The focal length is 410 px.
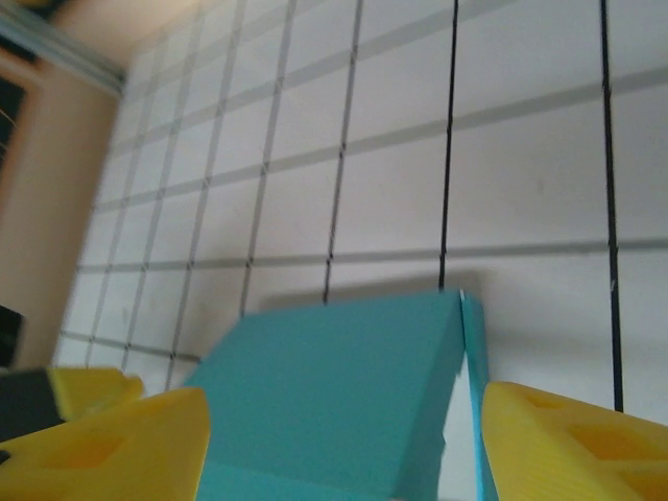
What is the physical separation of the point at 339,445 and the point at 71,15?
2.622ft

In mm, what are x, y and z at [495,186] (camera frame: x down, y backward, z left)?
(-46, -278, -109)

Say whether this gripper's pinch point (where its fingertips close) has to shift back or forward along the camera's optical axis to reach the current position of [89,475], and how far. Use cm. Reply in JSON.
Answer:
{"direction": "back", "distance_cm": 3.4}

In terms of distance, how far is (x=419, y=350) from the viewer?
21.4cm

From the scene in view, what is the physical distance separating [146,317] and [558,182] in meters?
0.455

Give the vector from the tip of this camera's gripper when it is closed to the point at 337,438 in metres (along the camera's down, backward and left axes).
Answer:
(0.050, -0.095, 0.000)

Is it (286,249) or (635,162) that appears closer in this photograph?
(635,162)

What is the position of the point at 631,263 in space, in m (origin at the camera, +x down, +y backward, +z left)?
(0.005, -0.221, -0.161)

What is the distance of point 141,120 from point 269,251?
1.333ft

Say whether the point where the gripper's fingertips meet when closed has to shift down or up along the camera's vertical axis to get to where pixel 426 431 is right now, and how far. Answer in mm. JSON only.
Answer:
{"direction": "down", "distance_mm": 45}

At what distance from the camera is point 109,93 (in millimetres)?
788

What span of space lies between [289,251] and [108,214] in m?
0.406

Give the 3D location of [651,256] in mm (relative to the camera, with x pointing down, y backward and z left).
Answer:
(1, -217, -169)

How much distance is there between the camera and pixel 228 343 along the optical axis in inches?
12.62

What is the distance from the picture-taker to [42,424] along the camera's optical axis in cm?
23.0

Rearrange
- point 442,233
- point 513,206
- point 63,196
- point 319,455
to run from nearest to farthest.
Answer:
point 319,455, point 513,206, point 442,233, point 63,196

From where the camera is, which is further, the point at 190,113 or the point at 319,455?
the point at 190,113

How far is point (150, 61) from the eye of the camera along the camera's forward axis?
683mm

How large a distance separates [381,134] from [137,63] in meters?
0.580

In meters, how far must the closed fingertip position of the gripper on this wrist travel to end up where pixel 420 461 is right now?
0.103

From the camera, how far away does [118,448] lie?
0.066 metres

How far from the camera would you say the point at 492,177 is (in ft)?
0.921

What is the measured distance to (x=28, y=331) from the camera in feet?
2.202

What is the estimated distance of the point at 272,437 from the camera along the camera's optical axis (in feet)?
0.680

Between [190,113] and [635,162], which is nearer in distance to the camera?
[635,162]

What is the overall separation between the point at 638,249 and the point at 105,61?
2.888 feet

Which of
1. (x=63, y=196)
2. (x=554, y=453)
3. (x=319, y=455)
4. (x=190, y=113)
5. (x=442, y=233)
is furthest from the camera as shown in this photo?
(x=63, y=196)
